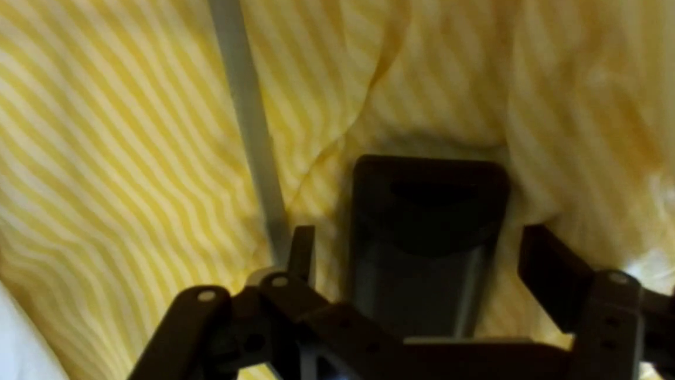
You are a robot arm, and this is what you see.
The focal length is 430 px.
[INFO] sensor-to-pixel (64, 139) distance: 15 centimeters
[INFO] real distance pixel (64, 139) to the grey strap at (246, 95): 7 centimeters
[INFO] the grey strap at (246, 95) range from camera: 15 centimeters
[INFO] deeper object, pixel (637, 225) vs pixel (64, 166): pixel (64, 166)
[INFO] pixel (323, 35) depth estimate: 14 centimeters
